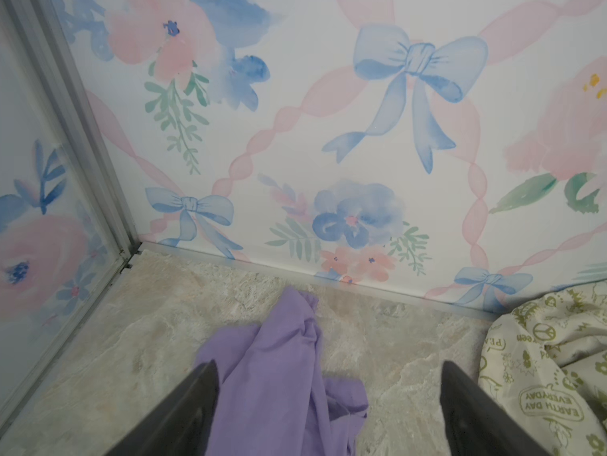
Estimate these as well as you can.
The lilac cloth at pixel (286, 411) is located 282 mm from the end effector's fingertips.
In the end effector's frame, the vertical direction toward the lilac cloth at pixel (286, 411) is down.
